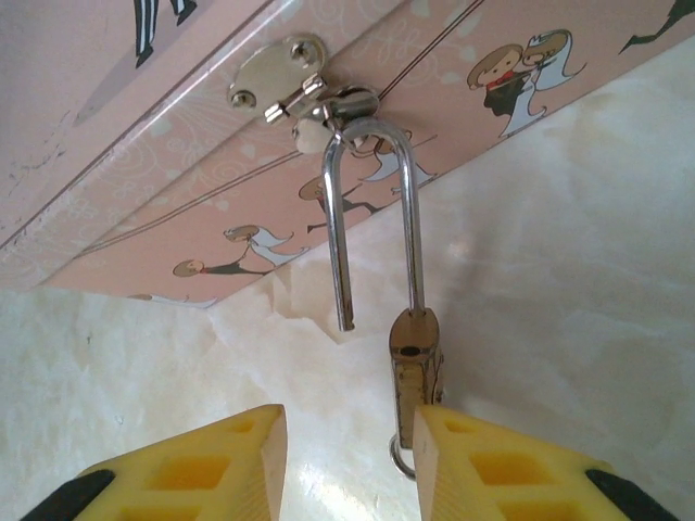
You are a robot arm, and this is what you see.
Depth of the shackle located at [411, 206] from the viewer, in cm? Approximately 10.5 centimeters.
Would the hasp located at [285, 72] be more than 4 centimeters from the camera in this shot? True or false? True.
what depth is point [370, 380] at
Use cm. Approximately 14.4 centimeters.
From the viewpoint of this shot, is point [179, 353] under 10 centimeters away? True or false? False.
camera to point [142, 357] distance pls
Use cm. Approximately 21.3 centimeters.
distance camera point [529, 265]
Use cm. Approximately 12.4 centimeters.
